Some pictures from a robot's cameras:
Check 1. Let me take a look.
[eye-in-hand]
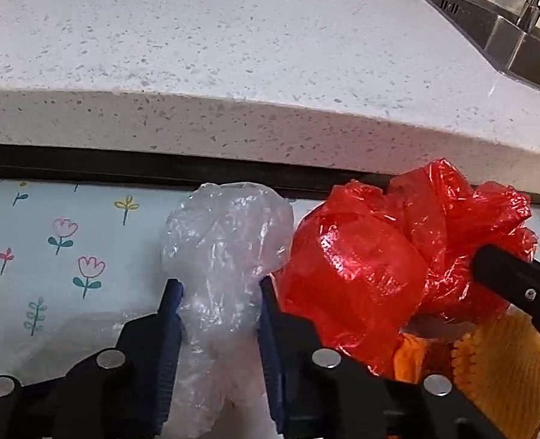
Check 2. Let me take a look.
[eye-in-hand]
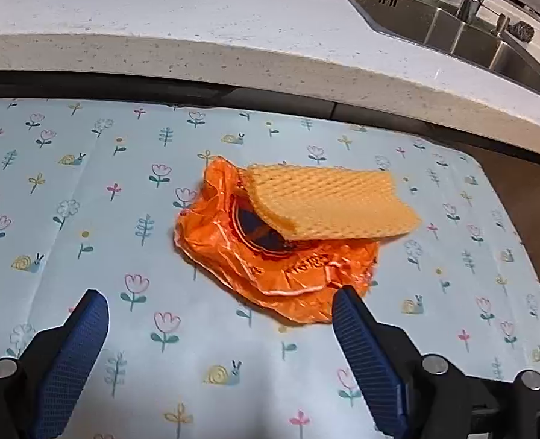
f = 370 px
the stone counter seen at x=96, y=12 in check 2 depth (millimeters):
283
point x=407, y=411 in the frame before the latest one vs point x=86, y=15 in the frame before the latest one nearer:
point x=407, y=411 in the frame before the latest one
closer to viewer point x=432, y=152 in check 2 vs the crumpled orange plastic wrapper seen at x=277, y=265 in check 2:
crumpled orange plastic wrapper seen at x=277, y=265 in check 2
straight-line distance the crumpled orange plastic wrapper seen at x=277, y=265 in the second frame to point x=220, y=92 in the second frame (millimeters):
187
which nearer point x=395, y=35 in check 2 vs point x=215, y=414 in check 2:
point x=215, y=414 in check 2
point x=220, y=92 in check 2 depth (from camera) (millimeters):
321
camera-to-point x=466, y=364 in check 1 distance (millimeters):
132
